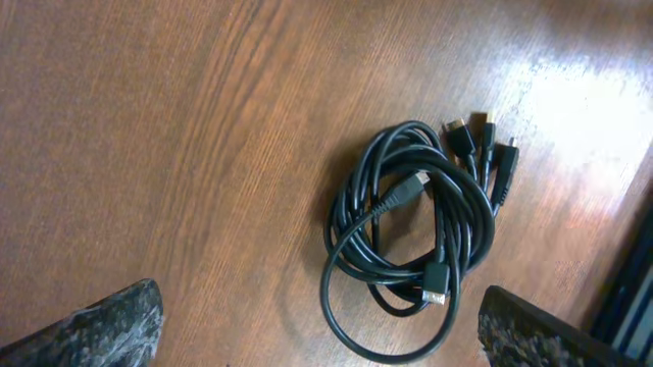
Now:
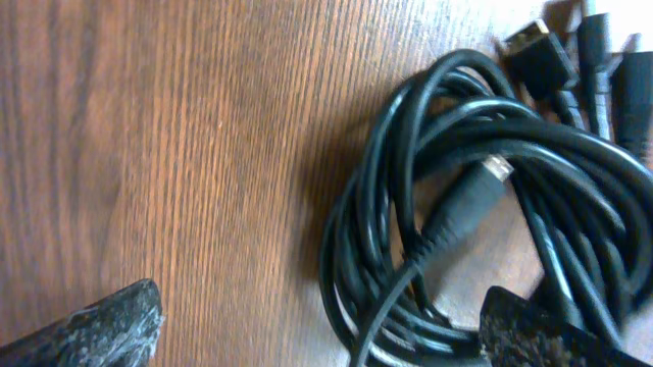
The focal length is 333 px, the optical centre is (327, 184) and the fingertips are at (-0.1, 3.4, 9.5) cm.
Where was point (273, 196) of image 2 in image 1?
[313, 169]
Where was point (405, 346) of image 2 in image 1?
[362, 253]
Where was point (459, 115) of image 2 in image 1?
[408, 148]
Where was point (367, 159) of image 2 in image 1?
[361, 159]
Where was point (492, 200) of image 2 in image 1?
[416, 191]
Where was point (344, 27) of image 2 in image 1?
[368, 98]
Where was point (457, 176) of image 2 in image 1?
[401, 177]
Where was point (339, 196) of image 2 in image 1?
[345, 177]
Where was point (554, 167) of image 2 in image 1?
[446, 181]
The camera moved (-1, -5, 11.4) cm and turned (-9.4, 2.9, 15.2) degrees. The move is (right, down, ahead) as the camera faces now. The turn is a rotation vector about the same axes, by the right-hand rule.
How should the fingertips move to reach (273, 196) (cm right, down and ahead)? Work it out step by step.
Same point in image 1: (313, 169)
Lens distortion: small
With the camera's turn undone = (313, 169) rotated by (9.4, -2.9, -15.2) degrees = (285, 120)
Disparity in y = 120 − 196 = -76 px
Pixels from centre = 120 − 184 = -64 px
Depth = (focal length × move down − pixels from centre × move ahead) / disparity = (333 × (-5) − (-64) × 11.4) / (-76) = (-1665 − (-729.6)) / (-76) = -935.4 / (-76) = 12.3 cm
Right of the camera = (x − centre x) × depth / focal length = (273 − 327) × 12.3 / 333 = -2.0 cm
Down from the camera = (y − centre y) × depth / focal length = (196 − 184) × 12.3 / 333 = 0.4 cm
From the fingertips = (right, down, depth) − fingertips = (-2.0, 0.4, 12.3) − (-0.1, 3.4, 9.5) = (-1.9, -3.0, 2.8) cm
Between the fingers? no
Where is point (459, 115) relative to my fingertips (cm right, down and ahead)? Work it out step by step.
Same point in image 1: (408, 148)
Lens distortion: small
With the camera's turn undone = (408, 148) rotated by (9.4, -2.9, -15.2) degrees = (373, 74)
Disparity in x = 373 − 459 = -86 px
Pixels from centre = 373 − 327 = 46 px
Depth = (focal length × move right − pixels from centre × move ahead) / disparity = (333 × (-1) − 46 × 11.4) / (-86) = (-333 − 524.4) / (-86) = -857.4 / (-86) = 10.0 cm
Right of the camera = (x − centre x) × depth / focal length = (459 − 327) × 10.0 / 333 = 4.0 cm
Down from the camera = (y − centre y) × depth / focal length = (115 − 184) × 10.0 / 333 = -2.1 cm
From the fingertips = (right, down, depth) − fingertips = (4.0, -2.1, 10.0) − (-0.1, 3.4, 9.5) = (4.1, -5.5, 0.5) cm
Between the fingers? no
